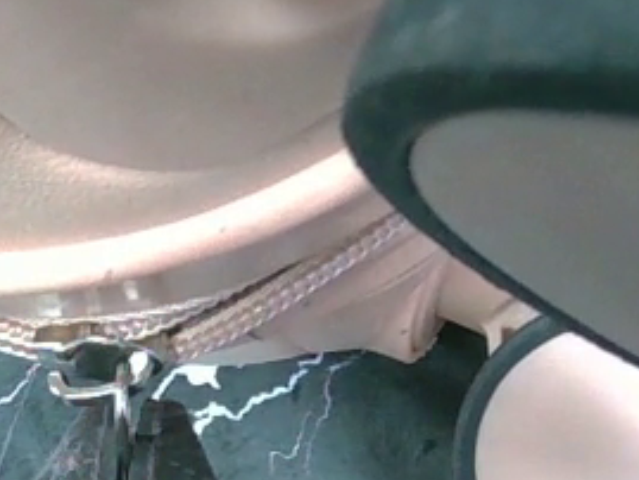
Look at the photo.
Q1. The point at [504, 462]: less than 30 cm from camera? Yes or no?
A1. yes

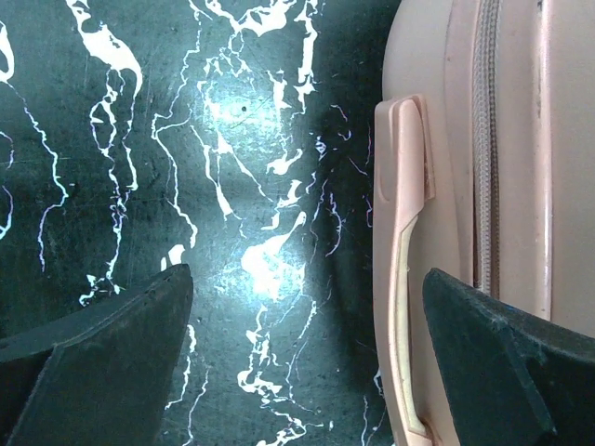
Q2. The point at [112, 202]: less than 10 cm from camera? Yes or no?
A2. no

